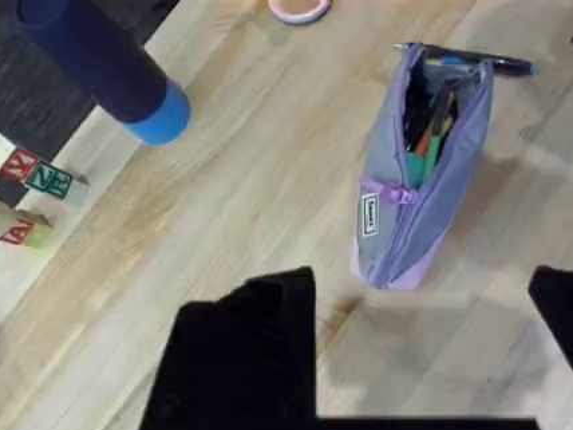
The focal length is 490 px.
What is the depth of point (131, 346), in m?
0.527
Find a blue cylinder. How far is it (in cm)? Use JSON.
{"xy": [85, 42], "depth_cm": 41.8}
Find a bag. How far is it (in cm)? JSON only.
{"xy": [406, 212], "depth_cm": 40.5}
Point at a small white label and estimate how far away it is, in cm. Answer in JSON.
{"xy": [371, 198], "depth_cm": 44.7}
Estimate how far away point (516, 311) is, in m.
0.458
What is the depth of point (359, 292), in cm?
49.0
